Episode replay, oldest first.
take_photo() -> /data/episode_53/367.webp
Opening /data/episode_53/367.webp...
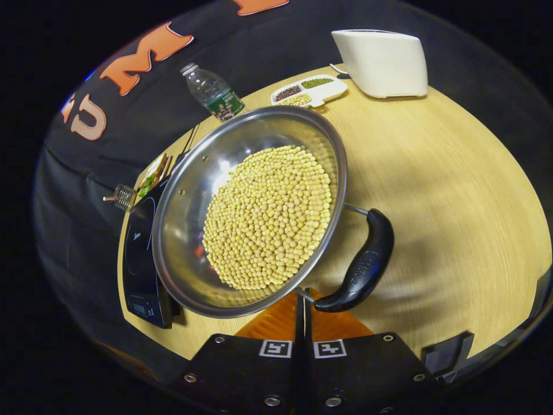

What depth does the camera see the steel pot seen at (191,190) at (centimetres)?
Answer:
Approximately 24.5 cm.
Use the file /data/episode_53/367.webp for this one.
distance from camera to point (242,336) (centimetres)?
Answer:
It's 7.1 cm away.
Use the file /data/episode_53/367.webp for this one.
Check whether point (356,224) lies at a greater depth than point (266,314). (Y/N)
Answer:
Y
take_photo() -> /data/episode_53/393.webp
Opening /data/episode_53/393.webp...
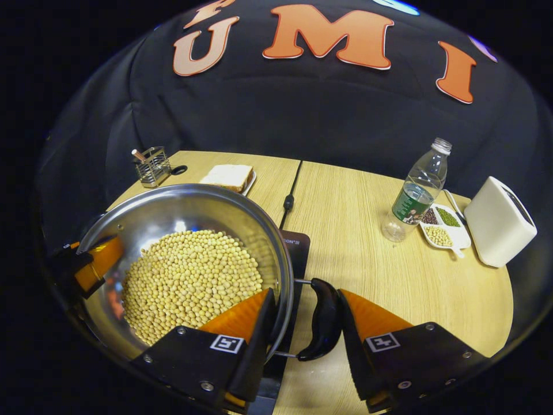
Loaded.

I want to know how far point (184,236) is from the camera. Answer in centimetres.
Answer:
It's roughly 22.0 cm from the lens.
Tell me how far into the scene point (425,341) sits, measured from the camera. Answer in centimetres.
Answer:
Around 4.0 cm.
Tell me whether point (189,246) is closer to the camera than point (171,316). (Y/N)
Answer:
N
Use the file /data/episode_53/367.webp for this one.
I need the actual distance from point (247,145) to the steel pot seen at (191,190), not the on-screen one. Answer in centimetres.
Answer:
approx 10.2 cm
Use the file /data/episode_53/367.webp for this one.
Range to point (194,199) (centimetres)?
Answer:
It's 24.7 cm away.
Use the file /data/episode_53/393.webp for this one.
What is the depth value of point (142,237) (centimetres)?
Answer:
Somewhere near 20.6 cm.
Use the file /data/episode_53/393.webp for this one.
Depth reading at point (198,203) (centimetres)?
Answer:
It's roughly 21.7 cm from the lens.
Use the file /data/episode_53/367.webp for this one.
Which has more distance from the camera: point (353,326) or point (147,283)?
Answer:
It's point (147,283).
